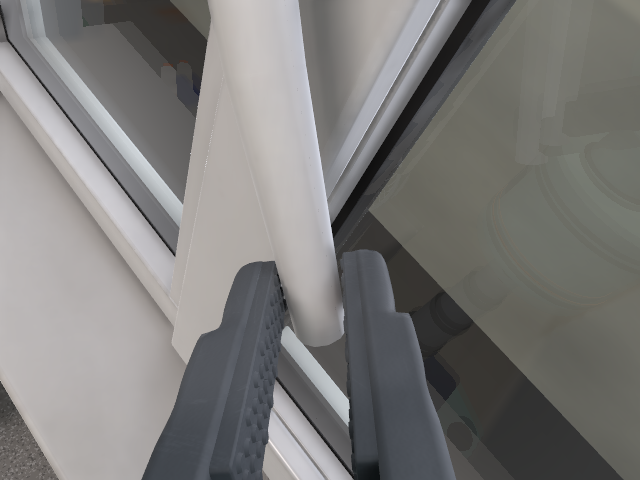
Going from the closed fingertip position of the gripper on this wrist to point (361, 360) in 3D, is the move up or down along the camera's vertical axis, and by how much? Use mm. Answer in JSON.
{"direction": "down", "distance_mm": 20}

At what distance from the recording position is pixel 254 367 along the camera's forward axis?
0.265 ft

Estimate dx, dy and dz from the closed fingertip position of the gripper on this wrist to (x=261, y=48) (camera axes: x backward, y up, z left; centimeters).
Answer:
(5.6, 3.7, 0.9)

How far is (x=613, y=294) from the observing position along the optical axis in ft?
5.85

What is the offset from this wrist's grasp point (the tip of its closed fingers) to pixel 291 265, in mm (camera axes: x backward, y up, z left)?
(31, -4, 5)

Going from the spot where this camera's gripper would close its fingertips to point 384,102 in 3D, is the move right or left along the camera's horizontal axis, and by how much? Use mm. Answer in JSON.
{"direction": "right", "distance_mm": 24}

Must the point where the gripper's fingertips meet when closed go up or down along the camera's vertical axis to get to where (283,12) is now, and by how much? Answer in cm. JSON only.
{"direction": "up", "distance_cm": 4.3}

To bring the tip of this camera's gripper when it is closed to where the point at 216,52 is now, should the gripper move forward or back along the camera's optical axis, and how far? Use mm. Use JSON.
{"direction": "forward", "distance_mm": 68}

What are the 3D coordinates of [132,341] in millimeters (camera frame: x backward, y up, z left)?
(-432, -102, 189)

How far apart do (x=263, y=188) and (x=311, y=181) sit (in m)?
0.01

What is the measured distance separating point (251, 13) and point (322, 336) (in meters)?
0.08

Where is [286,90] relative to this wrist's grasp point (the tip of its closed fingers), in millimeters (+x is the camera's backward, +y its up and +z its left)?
(52, 31, 5)

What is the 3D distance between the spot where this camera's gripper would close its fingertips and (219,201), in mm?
98

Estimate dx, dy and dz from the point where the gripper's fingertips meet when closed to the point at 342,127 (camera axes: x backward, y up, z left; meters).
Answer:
(-0.005, 0.039, -0.009)

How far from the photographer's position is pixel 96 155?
1.568 ft

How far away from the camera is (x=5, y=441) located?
60.7 centimetres

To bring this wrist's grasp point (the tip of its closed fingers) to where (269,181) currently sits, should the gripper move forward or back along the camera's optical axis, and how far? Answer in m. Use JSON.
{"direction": "back", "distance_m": 0.042}

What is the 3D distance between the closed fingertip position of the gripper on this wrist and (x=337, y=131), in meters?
0.04

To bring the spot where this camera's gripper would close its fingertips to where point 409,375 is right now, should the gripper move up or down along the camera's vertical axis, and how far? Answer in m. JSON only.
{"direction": "down", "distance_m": 0.021}
